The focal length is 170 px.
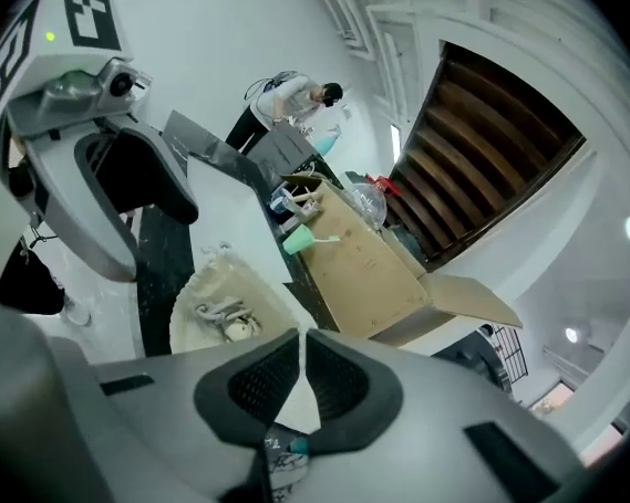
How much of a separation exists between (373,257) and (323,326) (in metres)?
0.246

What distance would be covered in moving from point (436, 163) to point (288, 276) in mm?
2024

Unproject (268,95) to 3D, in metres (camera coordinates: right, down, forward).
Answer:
(-0.429, -1.518, 1.213)

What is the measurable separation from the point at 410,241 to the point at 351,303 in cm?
110.9

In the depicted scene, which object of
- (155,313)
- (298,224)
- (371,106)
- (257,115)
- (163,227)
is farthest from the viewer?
(371,106)

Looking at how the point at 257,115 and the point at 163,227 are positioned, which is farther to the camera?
the point at 257,115

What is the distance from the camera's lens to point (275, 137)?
3.146ft

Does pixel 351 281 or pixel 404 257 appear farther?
pixel 404 257

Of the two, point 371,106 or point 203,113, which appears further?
point 371,106

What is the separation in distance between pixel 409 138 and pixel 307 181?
1.699 meters

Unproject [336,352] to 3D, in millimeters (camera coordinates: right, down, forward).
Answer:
(11, 51, 78)

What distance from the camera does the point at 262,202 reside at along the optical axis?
0.607 meters

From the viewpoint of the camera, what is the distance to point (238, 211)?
45.7 cm

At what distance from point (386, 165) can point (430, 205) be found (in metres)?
2.588

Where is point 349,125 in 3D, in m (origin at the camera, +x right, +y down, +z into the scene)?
(0.631, -2.200, 2.476)

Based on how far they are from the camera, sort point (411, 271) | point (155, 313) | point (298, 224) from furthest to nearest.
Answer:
point (411, 271)
point (298, 224)
point (155, 313)

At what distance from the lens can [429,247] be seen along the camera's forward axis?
2034 millimetres

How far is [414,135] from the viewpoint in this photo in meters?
1.478

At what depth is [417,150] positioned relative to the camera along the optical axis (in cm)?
159.3

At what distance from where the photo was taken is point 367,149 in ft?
10.229

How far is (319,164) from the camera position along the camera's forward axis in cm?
86.9

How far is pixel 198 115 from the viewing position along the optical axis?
55.34 inches

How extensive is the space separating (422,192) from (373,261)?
6.065ft
